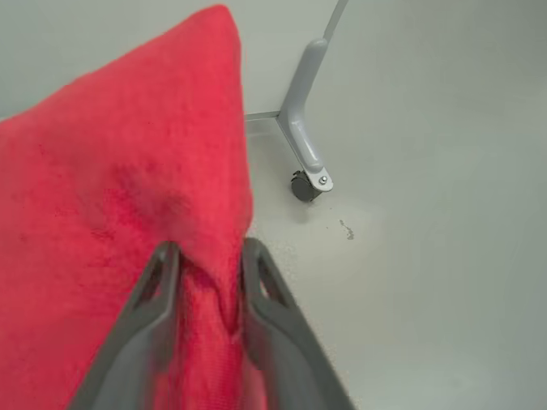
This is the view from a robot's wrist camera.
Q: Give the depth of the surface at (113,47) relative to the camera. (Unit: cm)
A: 56.1 centimetres
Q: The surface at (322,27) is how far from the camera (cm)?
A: 71.0 centimetres
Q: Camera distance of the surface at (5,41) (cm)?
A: 48.2 centimetres
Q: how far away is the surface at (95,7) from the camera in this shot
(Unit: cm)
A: 50.6 centimetres
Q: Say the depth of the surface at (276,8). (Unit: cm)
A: 64.2 centimetres
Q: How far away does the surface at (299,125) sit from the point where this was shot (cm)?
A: 80.9 centimetres
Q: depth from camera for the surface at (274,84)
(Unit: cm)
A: 76.9 centimetres
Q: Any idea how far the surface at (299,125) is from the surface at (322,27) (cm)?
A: 17.8 centimetres
